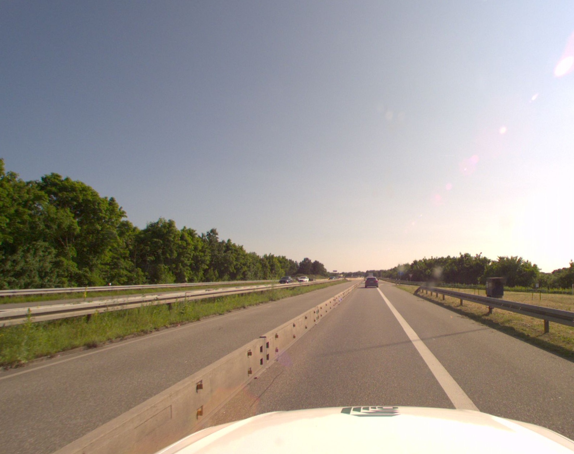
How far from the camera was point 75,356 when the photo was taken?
7.95 m

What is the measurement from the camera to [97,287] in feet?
119

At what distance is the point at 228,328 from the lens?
36.6 ft

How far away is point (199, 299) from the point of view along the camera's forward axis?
17992 millimetres

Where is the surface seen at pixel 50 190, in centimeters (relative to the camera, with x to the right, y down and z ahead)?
(-1849, -258, 3431)

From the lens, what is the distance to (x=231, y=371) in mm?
4475

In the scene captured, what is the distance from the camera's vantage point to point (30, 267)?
29915 millimetres

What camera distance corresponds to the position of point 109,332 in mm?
9767

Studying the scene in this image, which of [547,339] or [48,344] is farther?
[48,344]

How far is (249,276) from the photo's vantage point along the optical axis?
77817 millimetres

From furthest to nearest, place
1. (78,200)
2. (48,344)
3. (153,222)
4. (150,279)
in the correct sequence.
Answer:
(153,222) → (150,279) → (78,200) → (48,344)

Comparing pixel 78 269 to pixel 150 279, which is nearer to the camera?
pixel 78 269

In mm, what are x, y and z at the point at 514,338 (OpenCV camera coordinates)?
(5337, 2536, 7072)

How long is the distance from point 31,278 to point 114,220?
27.8 feet

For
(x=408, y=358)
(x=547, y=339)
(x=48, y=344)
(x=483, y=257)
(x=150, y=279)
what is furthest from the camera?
(x=483, y=257)

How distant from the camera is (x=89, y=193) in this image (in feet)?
122

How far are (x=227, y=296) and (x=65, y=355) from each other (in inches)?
478

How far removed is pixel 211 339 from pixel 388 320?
567cm

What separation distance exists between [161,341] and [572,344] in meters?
9.36

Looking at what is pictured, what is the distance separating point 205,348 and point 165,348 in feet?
3.20

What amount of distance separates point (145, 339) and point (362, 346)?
19.3ft

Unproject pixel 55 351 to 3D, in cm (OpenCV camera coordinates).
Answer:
(-453, 255, 807)

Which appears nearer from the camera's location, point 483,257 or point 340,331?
point 340,331
